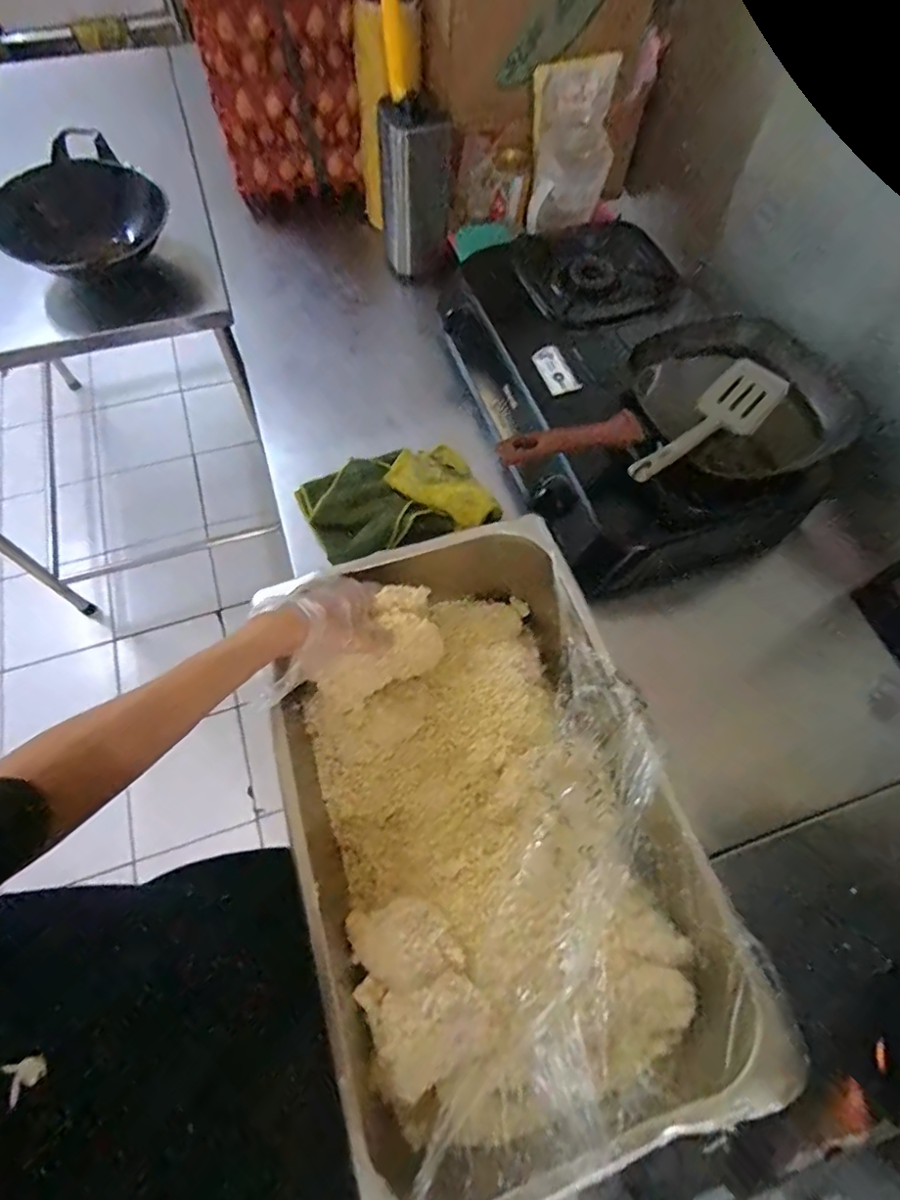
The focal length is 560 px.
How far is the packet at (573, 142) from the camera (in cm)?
92.0
